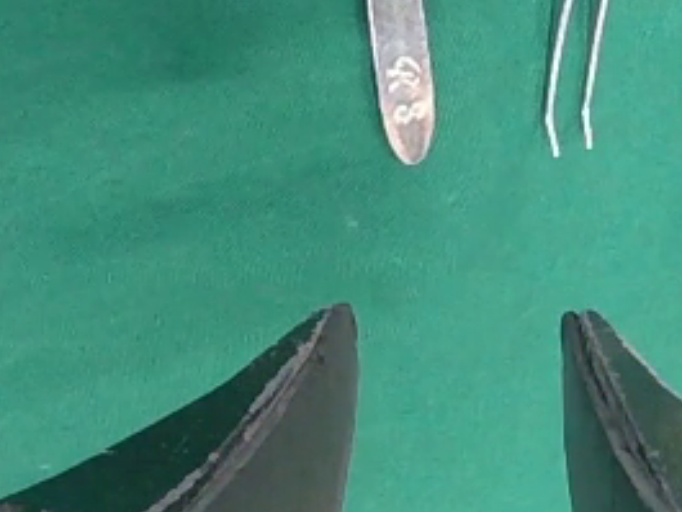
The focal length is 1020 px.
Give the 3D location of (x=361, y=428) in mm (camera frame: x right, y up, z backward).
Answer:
(6, -42, -251)

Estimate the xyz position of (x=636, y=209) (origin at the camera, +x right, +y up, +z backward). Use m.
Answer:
(0.072, 0.011, -0.238)

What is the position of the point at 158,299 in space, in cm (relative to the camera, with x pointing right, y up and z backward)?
(-3.6, -0.9, -21.2)

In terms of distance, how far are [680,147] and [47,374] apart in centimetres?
14.8

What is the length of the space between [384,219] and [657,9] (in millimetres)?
74

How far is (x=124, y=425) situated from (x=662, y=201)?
13.4 cm

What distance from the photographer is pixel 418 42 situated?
195 mm

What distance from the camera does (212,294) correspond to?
0.215 m

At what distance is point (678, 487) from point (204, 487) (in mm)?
38

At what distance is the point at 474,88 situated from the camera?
20.6 cm

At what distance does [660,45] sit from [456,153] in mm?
51

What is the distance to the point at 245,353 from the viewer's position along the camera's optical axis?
22.7 cm

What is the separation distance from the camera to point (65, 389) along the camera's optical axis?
21.8cm

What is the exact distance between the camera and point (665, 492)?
79 mm

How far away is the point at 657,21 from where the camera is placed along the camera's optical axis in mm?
209

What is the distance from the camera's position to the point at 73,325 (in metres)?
0.210

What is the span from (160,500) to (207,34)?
11.7cm

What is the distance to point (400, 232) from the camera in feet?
0.723
